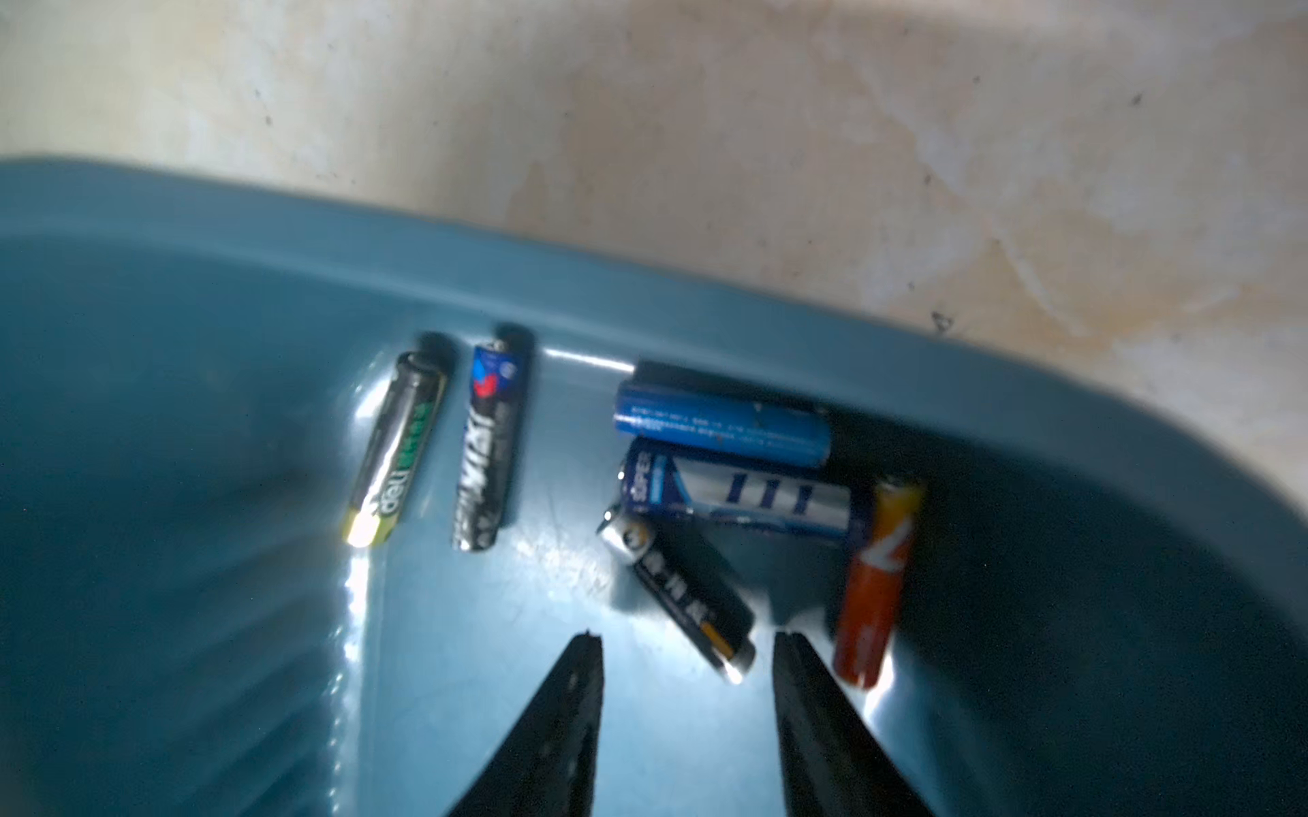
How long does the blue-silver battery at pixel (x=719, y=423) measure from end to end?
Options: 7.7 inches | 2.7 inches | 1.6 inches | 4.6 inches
1.6 inches
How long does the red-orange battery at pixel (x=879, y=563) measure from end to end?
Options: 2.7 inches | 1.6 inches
1.6 inches
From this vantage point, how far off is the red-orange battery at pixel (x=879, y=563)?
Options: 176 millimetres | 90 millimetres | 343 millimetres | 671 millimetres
90 millimetres
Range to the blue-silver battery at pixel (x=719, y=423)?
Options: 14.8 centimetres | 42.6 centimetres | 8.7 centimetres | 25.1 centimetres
8.7 centimetres
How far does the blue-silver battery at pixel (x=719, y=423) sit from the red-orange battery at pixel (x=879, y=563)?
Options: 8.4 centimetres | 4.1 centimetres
4.1 centimetres
